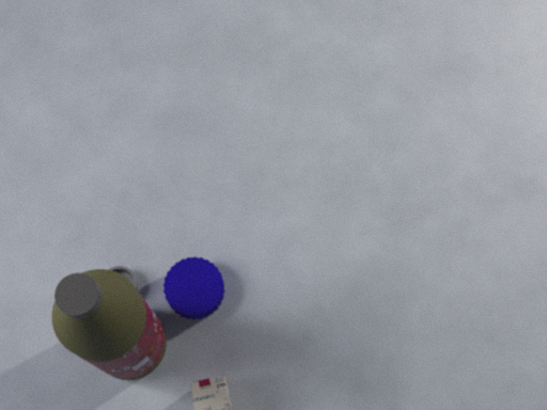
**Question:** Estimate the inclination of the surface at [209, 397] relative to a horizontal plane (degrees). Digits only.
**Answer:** 0

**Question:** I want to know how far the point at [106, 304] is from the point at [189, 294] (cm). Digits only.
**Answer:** 17.8

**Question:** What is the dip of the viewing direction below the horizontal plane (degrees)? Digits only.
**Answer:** 71

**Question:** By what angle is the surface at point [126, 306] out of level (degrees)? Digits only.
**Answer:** 63

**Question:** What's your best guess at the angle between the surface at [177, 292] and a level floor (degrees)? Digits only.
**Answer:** 0

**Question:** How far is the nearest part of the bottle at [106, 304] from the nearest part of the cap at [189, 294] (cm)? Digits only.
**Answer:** 1.6

